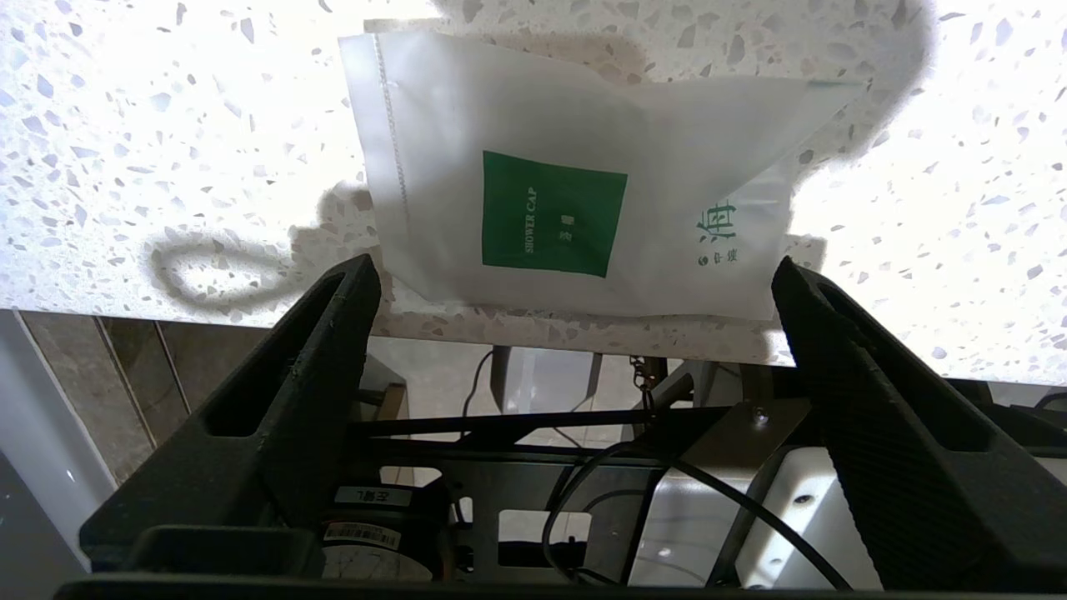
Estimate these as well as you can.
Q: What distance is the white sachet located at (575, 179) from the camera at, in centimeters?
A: That's 12.0 cm.
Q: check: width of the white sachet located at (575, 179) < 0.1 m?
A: Yes
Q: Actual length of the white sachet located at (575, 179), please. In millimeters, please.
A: Looks like 99 mm.
